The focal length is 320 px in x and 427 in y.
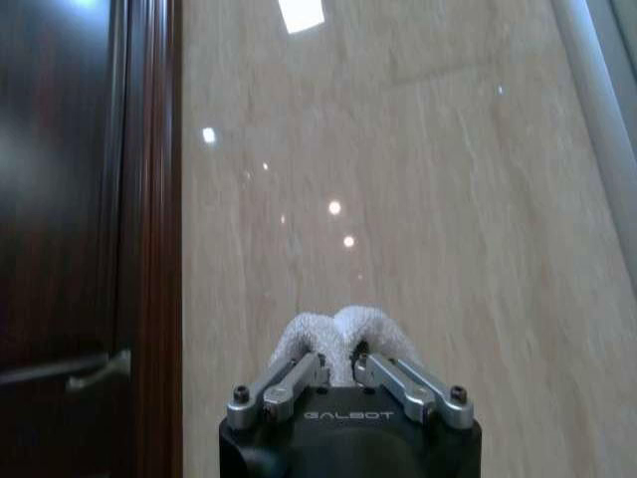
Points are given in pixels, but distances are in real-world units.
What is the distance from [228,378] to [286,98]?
316mm

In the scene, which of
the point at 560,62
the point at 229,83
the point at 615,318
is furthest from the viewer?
the point at 229,83

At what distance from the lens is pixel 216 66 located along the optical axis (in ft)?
1.718

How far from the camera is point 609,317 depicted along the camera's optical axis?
14.62 inches

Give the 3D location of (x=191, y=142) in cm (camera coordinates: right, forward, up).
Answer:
(-20.3, 50.5, 12.0)

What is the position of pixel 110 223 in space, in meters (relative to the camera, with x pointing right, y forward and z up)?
(-0.339, 0.519, 0.026)

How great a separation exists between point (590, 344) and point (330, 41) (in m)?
0.453

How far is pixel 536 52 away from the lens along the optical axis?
1.420ft

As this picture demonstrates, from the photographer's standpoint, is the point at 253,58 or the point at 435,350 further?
the point at 253,58

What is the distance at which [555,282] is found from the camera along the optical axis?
1.274 ft

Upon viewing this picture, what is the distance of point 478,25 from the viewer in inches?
17.87

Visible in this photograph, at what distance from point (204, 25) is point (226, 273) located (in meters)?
0.324

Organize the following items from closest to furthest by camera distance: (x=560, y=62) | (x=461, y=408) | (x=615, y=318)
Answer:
(x=461, y=408) → (x=615, y=318) → (x=560, y=62)

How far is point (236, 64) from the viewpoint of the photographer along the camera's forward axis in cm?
51.7

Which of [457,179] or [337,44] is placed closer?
[457,179]

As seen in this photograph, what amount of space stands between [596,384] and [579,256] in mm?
111

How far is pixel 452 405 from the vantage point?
0.442 ft

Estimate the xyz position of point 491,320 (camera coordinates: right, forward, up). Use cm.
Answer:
(20.7, 39.3, -6.9)

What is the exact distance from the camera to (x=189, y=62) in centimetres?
53.3

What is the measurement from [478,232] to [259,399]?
36.0cm

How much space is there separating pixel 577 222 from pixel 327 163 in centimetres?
31.9

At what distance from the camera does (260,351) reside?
43.5cm

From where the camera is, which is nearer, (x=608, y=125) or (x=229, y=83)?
(x=608, y=125)
